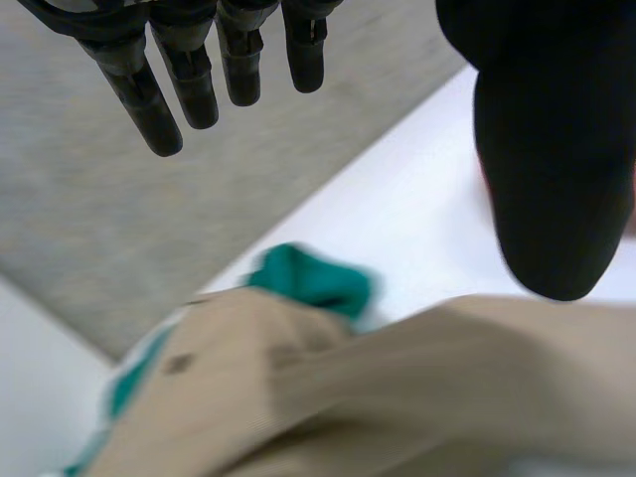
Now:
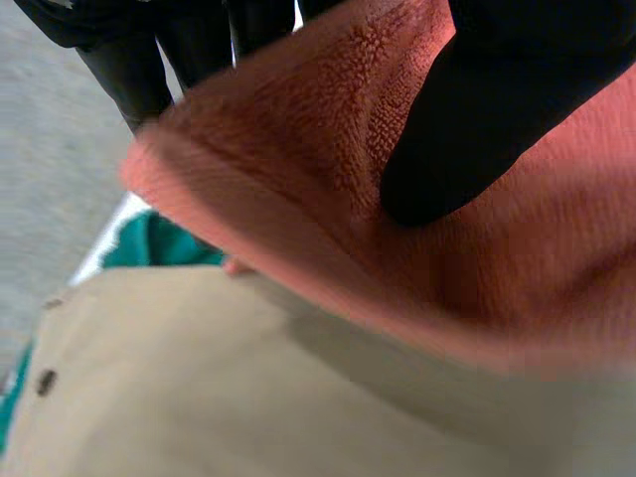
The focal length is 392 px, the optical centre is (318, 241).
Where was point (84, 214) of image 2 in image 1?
[232, 236]
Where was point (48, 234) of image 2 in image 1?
[199, 244]
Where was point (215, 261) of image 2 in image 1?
[343, 309]
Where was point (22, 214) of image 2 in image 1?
[188, 223]
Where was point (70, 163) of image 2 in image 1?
[236, 192]
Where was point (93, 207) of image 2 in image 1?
[240, 233]
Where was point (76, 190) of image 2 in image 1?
[232, 215]
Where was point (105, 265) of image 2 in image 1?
[246, 283]
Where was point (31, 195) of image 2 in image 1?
[199, 210]
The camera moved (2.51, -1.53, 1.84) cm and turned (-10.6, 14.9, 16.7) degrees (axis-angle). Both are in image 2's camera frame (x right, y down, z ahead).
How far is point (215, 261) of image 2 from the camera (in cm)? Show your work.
Same point in image 1: (343, 309)
Lens distortion: small
Corrected for the turn = (343, 309) rotated by (10.6, -14.9, -16.7) degrees = (250, 242)
Shift in x = 250 − 215 = 35 px
Pixels from centre = 250 − 318 = -68 px
Depth = (focal length × move right − pixels from centre × move ahead) ÷ shift = (392 × 2.51 − (-68) × 1.84) ÷ 35 = (983.92 − (-125.12)) ÷ 35 = 1109.04 ÷ 35 = 31.7 cm
